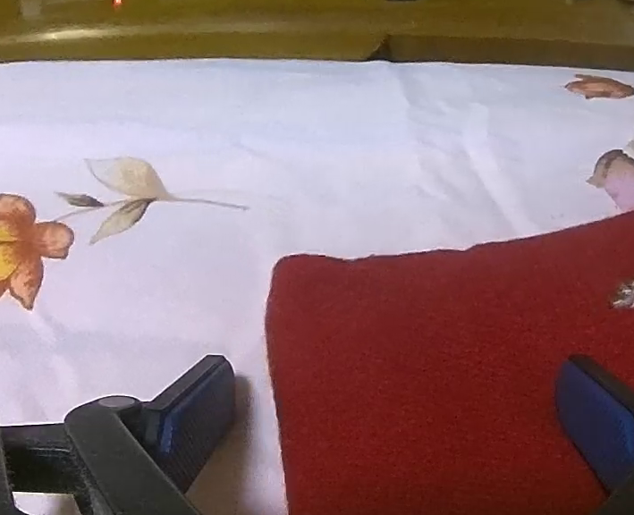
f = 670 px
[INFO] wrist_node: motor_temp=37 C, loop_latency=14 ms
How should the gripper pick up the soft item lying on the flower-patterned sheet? Pinch a corner or edge of it gently and lift slowly, so that the sheet underneath isn't caught as well.
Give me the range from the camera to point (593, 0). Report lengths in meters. 0.620
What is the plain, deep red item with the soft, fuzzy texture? It is a piece of soft red fabric, such as a folded cloth or knitted garment.
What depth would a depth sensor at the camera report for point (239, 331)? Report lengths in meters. 0.177
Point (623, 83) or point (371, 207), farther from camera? point (623, 83)
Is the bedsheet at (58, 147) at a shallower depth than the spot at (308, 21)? yes
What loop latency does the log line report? The log line reports a loop latency of 14 ms.
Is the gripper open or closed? The gripper is open, with its two fingers spread well apart.
